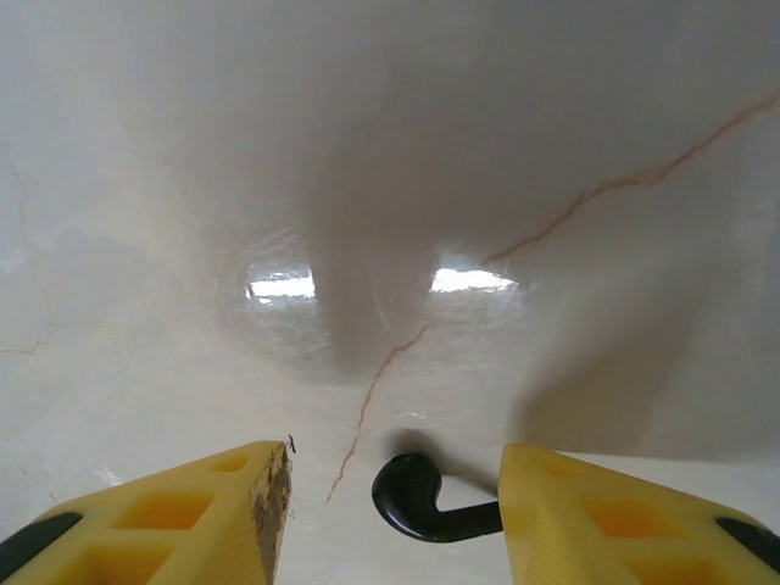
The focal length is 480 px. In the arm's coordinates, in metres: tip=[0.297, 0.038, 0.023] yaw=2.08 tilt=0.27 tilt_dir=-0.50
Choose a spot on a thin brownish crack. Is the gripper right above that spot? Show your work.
Thin brownish crack: pixel (410, 344)
Where the gripper would land: (405, 422)
Offset right in the image ≈ 0.001 m
Offset up in the image ≈ 0.022 m
Image right, in the arm's axes = (cos(yaw), sin(yaw)) = (cos(2.08), sin(2.08)) = (-0.487, 0.873)
Image up, in the arm's axes = (-sin(yaw), cos(yaw)) = (-0.873, -0.487)
Move = offset right · image right + offset up · image up = 0.001 · (-0.487, 0.873) + 0.022 · (-0.873, -0.487) = (-0.020, -0.010) m
New position = tip + move = (0.297, 0.038) + (-0.020, -0.010) = (0.277, 0.028) m
Distance to move = √((-0.020)² + (-0.010)²) = 0.022 m
Lined up (within 0.02 m)? 0.022 ≥ 0.02, so no
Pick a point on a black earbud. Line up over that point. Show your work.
Black earbud: pixel (405, 492)
Where the gripper would land: (405, 422)
Offset right in the image ≈ 0.003 m
Offset up in the image ≈ -0.012 m
Image right, in the arm's axes = (cos(yaw), sin(yaw)) = (cos(2.08), sin(2.08)) = (-0.487, 0.873)
Image up, in the arm's axes = (-sin(yaw), cos(yaw)) = (-0.873, -0.487)
Move = offset right · image right + offset up · image up = 0.003 · (-0.487, 0.873) + (-0.012) · (-0.873, -0.487) = (0.009, 0.008) m
New position = tip + move = (0.297, 0.038) + (0.009, 0.008) = (0.306, 0.046) m
Distance to move = √(0.009² + 0.008²) = 0.012 m
Lined up before the move (within 0.02 m)? 0.012 < 0.02, so yes
